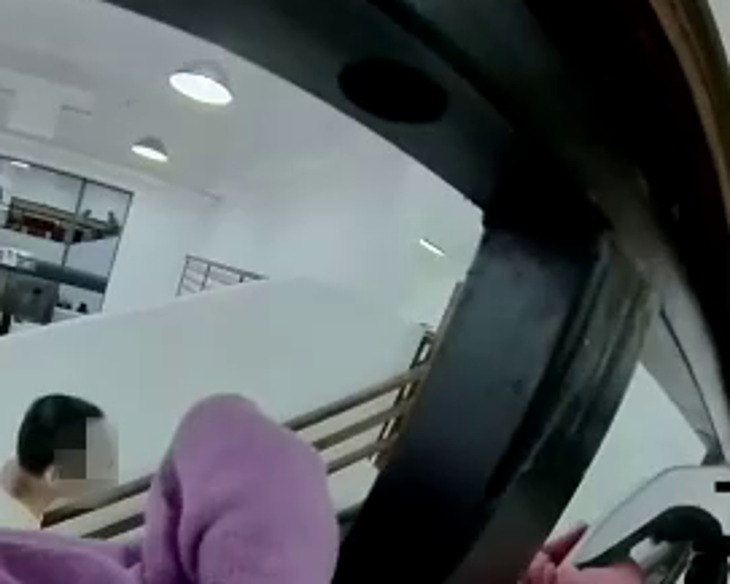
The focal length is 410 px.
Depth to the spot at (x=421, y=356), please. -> It's 222 centimetres away.
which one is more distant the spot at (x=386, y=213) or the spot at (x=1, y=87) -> That would be the spot at (x=1, y=87).
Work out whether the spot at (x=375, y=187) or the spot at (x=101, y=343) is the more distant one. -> The spot at (x=375, y=187) sits farther back.
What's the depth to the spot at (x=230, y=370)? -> It's about 159 centimetres away.
